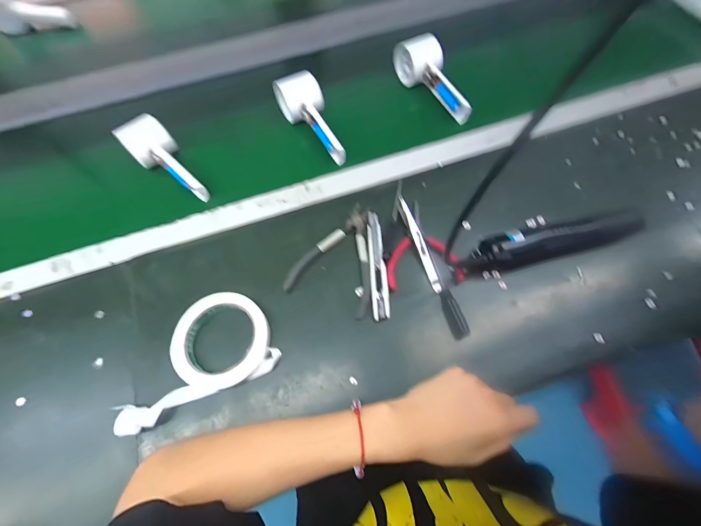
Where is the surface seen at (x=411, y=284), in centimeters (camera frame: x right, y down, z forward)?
(7.4, 2.6, 37.7)

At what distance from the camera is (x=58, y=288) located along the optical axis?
394 millimetres

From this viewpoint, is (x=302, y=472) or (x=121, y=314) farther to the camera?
(x=121, y=314)

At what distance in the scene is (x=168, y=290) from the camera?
1.283 ft

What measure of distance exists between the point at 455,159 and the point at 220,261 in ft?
1.15

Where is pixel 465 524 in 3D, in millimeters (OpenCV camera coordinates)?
(111, 251, 299)

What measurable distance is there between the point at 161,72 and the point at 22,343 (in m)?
0.72

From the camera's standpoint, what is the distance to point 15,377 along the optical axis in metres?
0.35

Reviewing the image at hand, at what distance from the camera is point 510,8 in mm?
667

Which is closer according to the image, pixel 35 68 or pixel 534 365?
pixel 534 365

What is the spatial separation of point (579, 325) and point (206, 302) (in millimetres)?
432

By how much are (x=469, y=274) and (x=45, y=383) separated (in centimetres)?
50.1

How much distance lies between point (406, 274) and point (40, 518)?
426mm

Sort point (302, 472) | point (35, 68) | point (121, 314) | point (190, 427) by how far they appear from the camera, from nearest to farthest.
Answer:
point (302, 472) < point (190, 427) < point (121, 314) < point (35, 68)

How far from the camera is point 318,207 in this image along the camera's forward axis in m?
0.43

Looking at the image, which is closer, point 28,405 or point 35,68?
point 28,405

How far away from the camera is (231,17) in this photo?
803 millimetres

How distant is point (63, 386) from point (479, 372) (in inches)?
18.37

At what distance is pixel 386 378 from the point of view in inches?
13.49

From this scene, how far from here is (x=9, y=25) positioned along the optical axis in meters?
0.62

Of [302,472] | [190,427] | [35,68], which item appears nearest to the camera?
[302,472]

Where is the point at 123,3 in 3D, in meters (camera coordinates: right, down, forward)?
(-0.518, -0.592, 0.711)

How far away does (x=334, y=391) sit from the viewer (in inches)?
13.21
